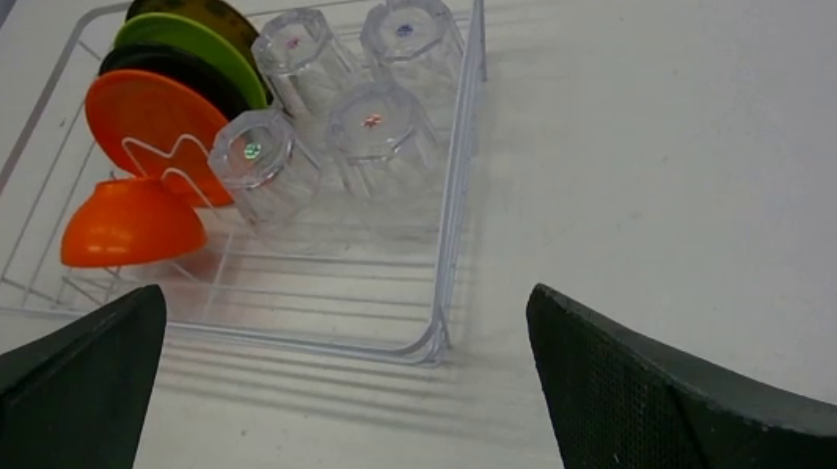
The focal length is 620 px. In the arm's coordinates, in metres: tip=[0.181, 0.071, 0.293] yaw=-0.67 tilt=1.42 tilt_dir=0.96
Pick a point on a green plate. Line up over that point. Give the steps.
Green plate: at (175, 30)
Spot straight below the gripper: (520, 453)
Offset right in the picture ≈ -0.206 m
Offset up in the picture ≈ 0.310 m
Picture right, in the arm's axes = (cos(yaw), sin(yaw)) = (cos(-0.67), sin(-0.67)) = (0.784, -0.621)
Picture up, in the arm's axes = (-sin(yaw), cos(yaw)) = (0.621, 0.784)
Move = offset right · picture right + offset up · picture up = -0.206 · (0.784, -0.621) + 0.310 · (0.621, 0.784) = (0.031, 0.371) m
Target = tip + move = (0.181, 0.071) + (0.031, 0.371) = (0.212, 0.442) m
Distance to move = √(0.031² + 0.371²) = 0.372 m
Already lined up (within 0.02 m)? 0.372 ≥ 0.02, so no
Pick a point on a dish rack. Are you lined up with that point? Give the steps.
Dish rack: at (374, 300)
Spot straight below the gripper: (520, 453)
Offset right in the picture ≈ -0.091 m
Offset up in the picture ≈ 0.114 m
Picture right, in the arm's axes = (cos(yaw), sin(yaw)) = (cos(-0.67), sin(-0.67)) = (0.784, -0.621)
Picture up, in the arm's axes = (-sin(yaw), cos(yaw)) = (0.621, 0.784)
Move = offset right · picture right + offset up · picture up = -0.091 · (0.784, -0.621) + 0.114 · (0.621, 0.784) = (-0.001, 0.146) m
Target = tip + move = (0.181, 0.071) + (-0.001, 0.146) = (0.180, 0.217) m
Distance to move = √((-0.001)² + 0.146²) = 0.146 m
Lined up (within 0.02 m)? 0.146 ≥ 0.02, so no
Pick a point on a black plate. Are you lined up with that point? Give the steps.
Black plate: at (168, 61)
Spot straight below the gripper: (520, 453)
Offset right in the picture ≈ -0.210 m
Offset up in the picture ≈ 0.281 m
Picture right, in the arm's axes = (cos(yaw), sin(yaw)) = (cos(-0.67), sin(-0.67)) = (0.784, -0.621)
Picture up, in the arm's axes = (-sin(yaw), cos(yaw)) = (0.621, 0.784)
Move = offset right · picture right + offset up · picture up = -0.210 · (0.784, -0.621) + 0.281 · (0.621, 0.784) = (0.010, 0.351) m
Target = tip + move = (0.181, 0.071) + (0.010, 0.351) = (0.191, 0.422) m
Distance to move = √(0.010² + 0.351²) = 0.351 m
Lined up (within 0.02 m)? 0.351 ≥ 0.02, so no
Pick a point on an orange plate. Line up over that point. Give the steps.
Orange plate: at (143, 107)
Spot straight below the gripper: (520, 453)
Offset right in the picture ≈ -0.246 m
Offset up in the picture ≈ 0.262 m
Picture right, in the arm's axes = (cos(yaw), sin(yaw)) = (cos(-0.67), sin(-0.67)) = (0.784, -0.621)
Picture up, in the arm's axes = (-sin(yaw), cos(yaw)) = (0.621, 0.784)
Move = offset right · picture right + offset up · picture up = -0.246 · (0.784, -0.621) + 0.262 · (0.621, 0.784) = (-0.030, 0.358) m
Target = tip + move = (0.181, 0.071) + (-0.030, 0.358) = (0.151, 0.429) m
Distance to move = √((-0.030)² + 0.358²) = 0.359 m
Already lined up (within 0.02 m)? 0.359 ≥ 0.02, so no
